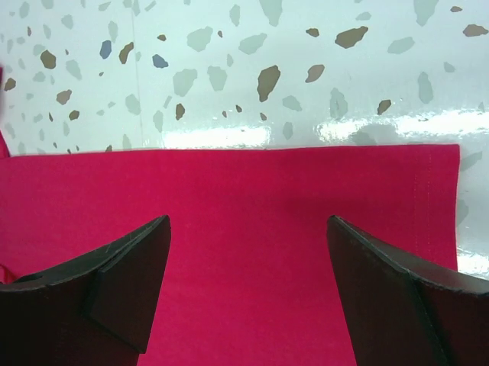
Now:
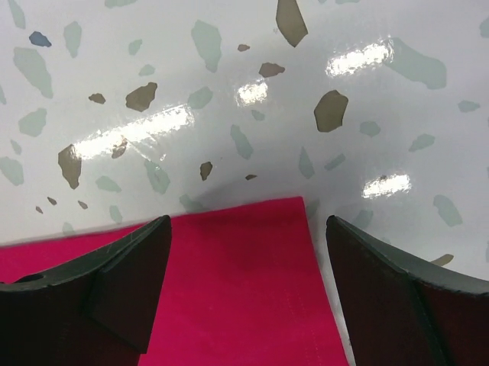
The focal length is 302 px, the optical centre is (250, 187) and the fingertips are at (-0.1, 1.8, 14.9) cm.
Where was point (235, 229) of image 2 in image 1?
[391, 165]
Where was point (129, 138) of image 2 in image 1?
[326, 68]
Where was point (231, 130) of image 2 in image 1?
[420, 76]
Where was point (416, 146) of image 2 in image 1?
out of view
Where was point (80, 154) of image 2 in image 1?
[279, 74]
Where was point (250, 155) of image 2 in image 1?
[430, 100]
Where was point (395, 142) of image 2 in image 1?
out of view
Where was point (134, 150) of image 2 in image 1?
[327, 79]
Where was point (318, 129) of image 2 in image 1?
out of view
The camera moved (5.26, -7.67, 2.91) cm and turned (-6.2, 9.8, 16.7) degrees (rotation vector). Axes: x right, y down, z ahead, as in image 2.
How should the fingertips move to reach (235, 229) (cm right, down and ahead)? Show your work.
Same point in image 1: (391, 165)
Lens distortion: small
Corrected for the turn = (391, 165) rotated by (6.2, -9.8, -16.7) degrees = (319, 103)
Parallax in y = 103 - 229 = -126 px
Pixels from centre = 103 - 187 = -84 px
Depth = (focal length · move down - pixels from centre · move ahead) / parallax = (302 · (-7.67) - (-84) · 2.91) / (-126) = (-2316.34 - (-244.44)) / (-126) = -2071.9 / (-126) = 16.4 cm
Right of the camera = (x - centre x) · depth / focal length = (235 - 250) · 16.4 / 302 = -0.8 cm
Down from the camera = (y - centre y) · depth / focal length = (229 - 187) · 16.4 / 302 = 2.3 cm
From the fingertips = (right, down, depth) - fingertips = (-0.8, 2.3, 16.4) - (-0.1, 1.8, 14.9) = (-0.7, 0.5, 1.5) cm
Between the fingers? maybe
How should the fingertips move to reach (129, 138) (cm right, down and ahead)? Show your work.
Same point in image 1: (326, 68)
Lens distortion: small
Corrected for the turn = (326, 68) rotated by (6.2, -9.8, -16.7) degrees = (233, 21)
Parallax in y = 21 - 138 = -117 px
Pixels from centre = 21 - 187 = -166 px
Depth = (focal length · move down - pixels from centre · move ahead) / parallax = (302 · (-7.67) - (-166) · 2.91) / (-117) = (-2316.34 - (-483.06)) / (-117) = -1833.28 / (-117) = 15.7 cm
Right of the camera = (x - centre x) · depth / focal length = (129 - 250) · 15.7 / 302 = -6.3 cm
Down from the camera = (y - centre y) · depth / focal length = (138 - 187) · 15.7 / 302 = -2.5 cm
From the fingertips = (right, down, depth) - fingertips = (-6.3, -2.5, 15.7) - (-0.1, 1.8, 14.9) = (-6.2, -4.3, 0.8) cm
Between the fingers? no
